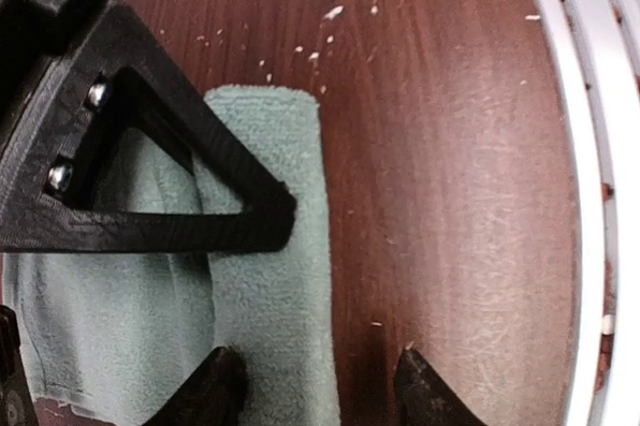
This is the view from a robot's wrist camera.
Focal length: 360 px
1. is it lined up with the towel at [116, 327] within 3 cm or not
no
